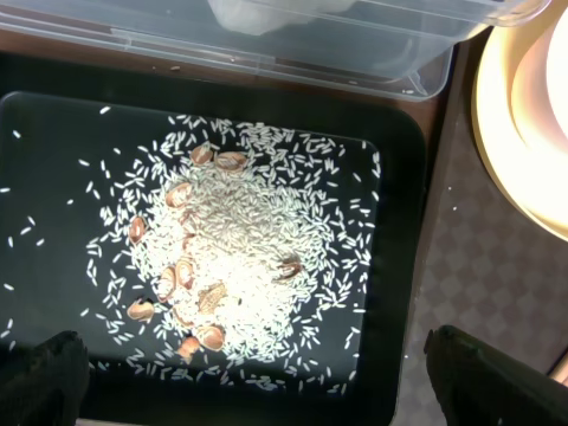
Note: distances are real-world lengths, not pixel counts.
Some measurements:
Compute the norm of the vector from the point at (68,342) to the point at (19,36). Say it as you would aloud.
Twenty-three centimetres

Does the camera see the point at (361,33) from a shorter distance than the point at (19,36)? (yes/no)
Yes

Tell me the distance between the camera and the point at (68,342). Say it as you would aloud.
Eight centimetres

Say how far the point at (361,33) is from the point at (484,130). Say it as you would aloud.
Twelve centimetres

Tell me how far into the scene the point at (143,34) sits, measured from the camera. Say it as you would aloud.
Twenty-three centimetres

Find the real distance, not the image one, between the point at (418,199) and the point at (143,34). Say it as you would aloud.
Twenty centimetres

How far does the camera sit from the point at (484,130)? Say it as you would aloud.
Twenty-six centimetres

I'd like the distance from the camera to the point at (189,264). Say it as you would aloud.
Twenty-three centimetres

